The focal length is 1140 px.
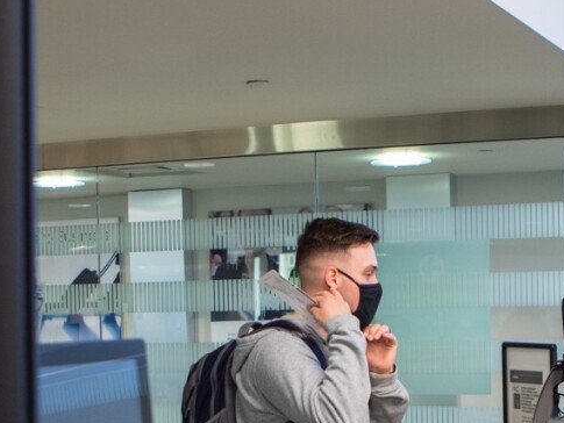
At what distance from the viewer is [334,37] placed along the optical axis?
13.0 feet

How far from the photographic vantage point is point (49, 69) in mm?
4361

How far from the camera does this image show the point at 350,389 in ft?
9.01

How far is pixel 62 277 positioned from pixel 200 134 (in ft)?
3.98

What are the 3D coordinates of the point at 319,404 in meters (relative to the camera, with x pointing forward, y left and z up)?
(2.70, -0.09, -0.46)

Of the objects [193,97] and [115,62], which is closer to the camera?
[115,62]

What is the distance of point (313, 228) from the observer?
10.5 ft

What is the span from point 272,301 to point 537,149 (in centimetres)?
159

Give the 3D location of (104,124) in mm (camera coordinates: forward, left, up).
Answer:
(5897, 914, 442)

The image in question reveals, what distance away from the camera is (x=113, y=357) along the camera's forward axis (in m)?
1.45

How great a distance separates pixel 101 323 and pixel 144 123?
4.25ft

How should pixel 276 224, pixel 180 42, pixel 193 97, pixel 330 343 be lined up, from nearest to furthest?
pixel 330 343
pixel 180 42
pixel 193 97
pixel 276 224

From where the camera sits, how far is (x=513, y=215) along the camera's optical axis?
5834 mm

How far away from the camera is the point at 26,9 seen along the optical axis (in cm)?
95

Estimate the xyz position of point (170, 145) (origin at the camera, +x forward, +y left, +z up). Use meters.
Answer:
(6.29, 0.61, 0.36)

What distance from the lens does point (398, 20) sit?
3.73m

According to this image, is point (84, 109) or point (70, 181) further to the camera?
point (70, 181)

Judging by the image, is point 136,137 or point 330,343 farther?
point 136,137

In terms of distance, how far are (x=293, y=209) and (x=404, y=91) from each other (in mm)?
1275

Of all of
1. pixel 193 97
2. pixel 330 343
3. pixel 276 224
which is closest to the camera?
pixel 330 343

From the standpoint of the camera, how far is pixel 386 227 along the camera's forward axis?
236 inches

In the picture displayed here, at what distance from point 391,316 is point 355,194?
67 centimetres

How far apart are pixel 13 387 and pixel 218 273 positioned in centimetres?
534
